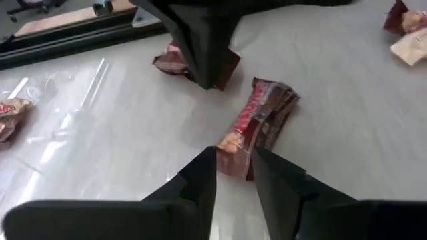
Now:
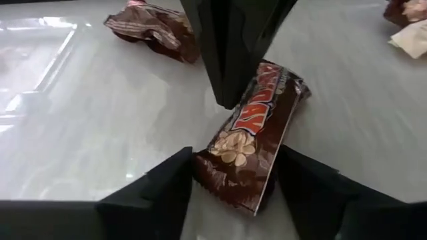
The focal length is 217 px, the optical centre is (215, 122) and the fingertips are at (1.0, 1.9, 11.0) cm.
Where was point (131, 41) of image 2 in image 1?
[173, 74]
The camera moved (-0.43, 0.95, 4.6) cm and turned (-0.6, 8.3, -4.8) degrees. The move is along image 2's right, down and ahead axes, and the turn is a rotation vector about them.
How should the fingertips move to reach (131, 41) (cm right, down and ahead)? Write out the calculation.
Same point in image 1: (173, 74)
Lens distortion: small
Without the rotation = (173, 74) rotated by (0.6, -8.3, 4.8) degrees = (144, 65)
Shift in y = 65 - 41 = 24 px
Pixels from centre = 65 - 122 = -57 px
Depth = (focal length * move down - pixels from centre * move ahead) / shift = (217 * 0.95 - (-57) * 4.6) / 24 = (206.15 - (-262.2)) / 24 = 468.35 / 24 = 19.5 cm
Right of the camera = (x - centre x) * depth / focal length = (131 - 215) * 19.5 / 217 = -7.5 cm
Down from the camera = (y - centre y) * depth / focal length = (41 - 122) * 19.5 / 217 = -7.3 cm
Offset = (right, down, depth) - fingertips = (-7.5, -7.3, 19.5) - (1.0, 1.9, 11.0) = (-8.5, -9.2, 8.5) cm
If I closed now, would that point be between the fingertips? no
